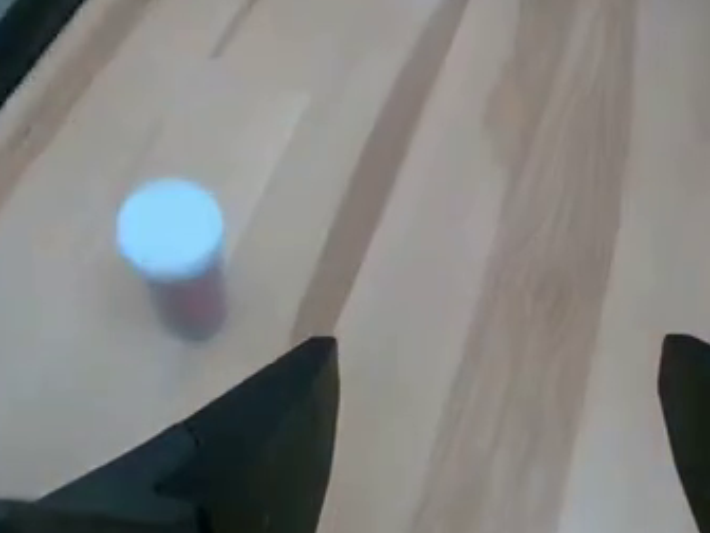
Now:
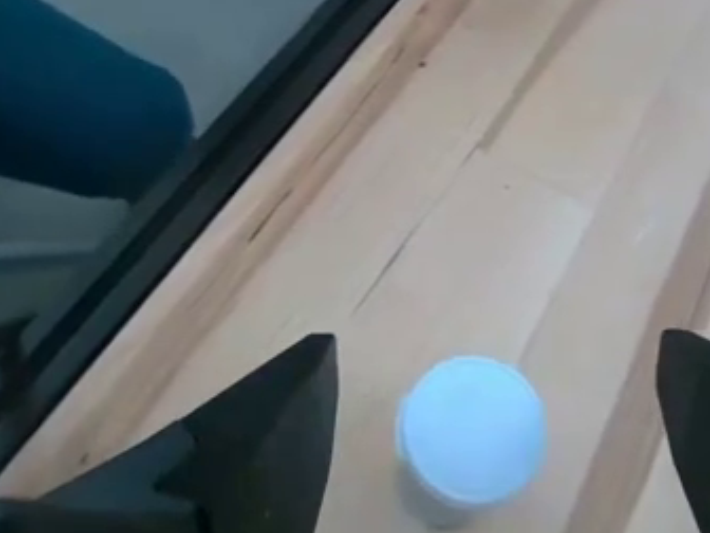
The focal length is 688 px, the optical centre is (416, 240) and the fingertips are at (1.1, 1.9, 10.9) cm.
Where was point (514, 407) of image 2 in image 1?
[200, 208]
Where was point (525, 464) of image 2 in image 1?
[210, 233]
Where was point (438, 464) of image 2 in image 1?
[145, 251]
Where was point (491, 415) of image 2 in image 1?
[184, 216]
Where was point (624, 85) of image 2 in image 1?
out of view
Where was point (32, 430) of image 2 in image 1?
out of view
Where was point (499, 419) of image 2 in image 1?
[189, 214]
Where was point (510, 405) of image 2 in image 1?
[198, 207]
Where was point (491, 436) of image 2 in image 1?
[183, 221]
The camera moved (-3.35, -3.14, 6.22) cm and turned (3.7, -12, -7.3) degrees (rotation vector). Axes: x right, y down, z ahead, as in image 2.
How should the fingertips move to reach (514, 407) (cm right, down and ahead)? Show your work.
In image 1: (200, 208)
Lens distortion: small
Without the rotation = (200, 208) rotated by (-3.7, 12, 7.3) degrees = (353, 236)
Shift in y = 236 - 407 = -171 px
Pixels from centre = 236 - 240 = -4 px
Depth = (focal length * move down - pixels from centre * move ahead) / shift = (688 * (-3.14) - (-4) * 6.22) / (-171) = (-2160.32 - (-24.88)) / (-171) = -2135.44 / (-171) = 12.5 cm
Right of the camera = (x - centre x) * depth / focal length = (514 - 416) * 12.5 / 688 = 1.8 cm
Down from the camera = (y - centre y) * depth / focal length = (407 - 240) * 12.5 / 688 = 3.0 cm
Offset = (right, down, depth) - fingertips = (1.8, 3.0, 12.5) - (1.1, 1.9, 10.9) = (0.7, 1.1, 1.6) cm
If I closed now, would that point be between the fingertips? maybe
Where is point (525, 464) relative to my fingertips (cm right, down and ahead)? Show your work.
In image 1: (210, 233)
Lens distortion: small
Without the rotation = (210, 233) rotated by (-3.7, 12, 7.3) degrees = (359, 261)
Shift in y = 261 - 464 = -203 px
Pixels from centre = 261 - 240 = 21 px
Depth = (focal length * move down - pixels from centre * move ahead) / shift = (688 * (-3.14) - 21 * 6.22) / (-203) = (-2160.32 - 130.62) / (-203) = -2290.94 / (-203) = 11.3 cm
Right of the camera = (x - centre x) * depth / focal length = (525 - 416) * 11.3 / 688 = 1.8 cm
Down from the camera = (y - centre y) * depth / focal length = (464 - 240) * 11.3 / 688 = 3.7 cm
Offset = (right, down, depth) - fingertips = (1.8, 3.7, 11.3) - (1.1, 1.9, 10.9) = (0.7, 1.8, 0.4) cm
If I closed now, would that point be between the fingertips? no
